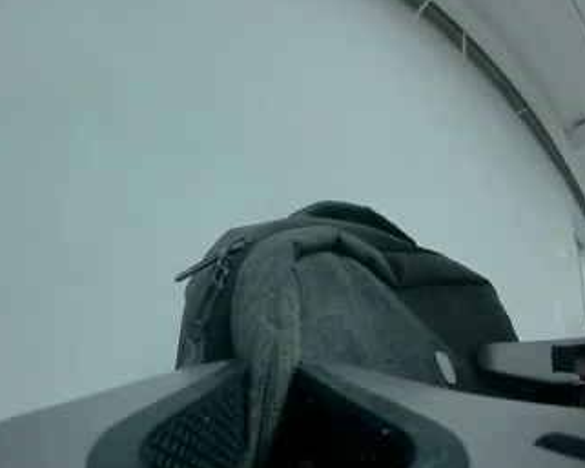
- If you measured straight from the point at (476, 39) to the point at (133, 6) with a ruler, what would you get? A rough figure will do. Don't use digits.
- One thousand eight hundred fifty-seven millimetres.
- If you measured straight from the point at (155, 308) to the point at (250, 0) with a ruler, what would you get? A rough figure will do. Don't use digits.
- Eight hundred five millimetres.
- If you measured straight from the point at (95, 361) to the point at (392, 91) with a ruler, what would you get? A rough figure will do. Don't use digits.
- One thousand nine millimetres.
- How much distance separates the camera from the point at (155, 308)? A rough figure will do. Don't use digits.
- Three hundred seventy-four millimetres.
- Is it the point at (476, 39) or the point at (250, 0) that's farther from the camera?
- The point at (476, 39).
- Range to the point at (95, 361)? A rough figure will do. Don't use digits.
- Three hundred fifteen millimetres.
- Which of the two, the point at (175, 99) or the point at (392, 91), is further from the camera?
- The point at (392, 91).
